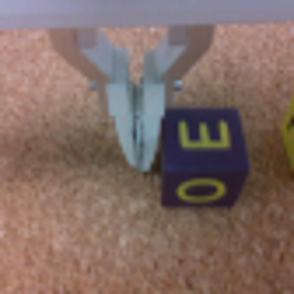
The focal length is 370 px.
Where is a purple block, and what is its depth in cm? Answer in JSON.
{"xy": [204, 159], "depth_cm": 15.3}
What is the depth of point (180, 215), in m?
0.175
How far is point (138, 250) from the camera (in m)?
0.165
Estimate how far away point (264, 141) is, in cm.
20.0
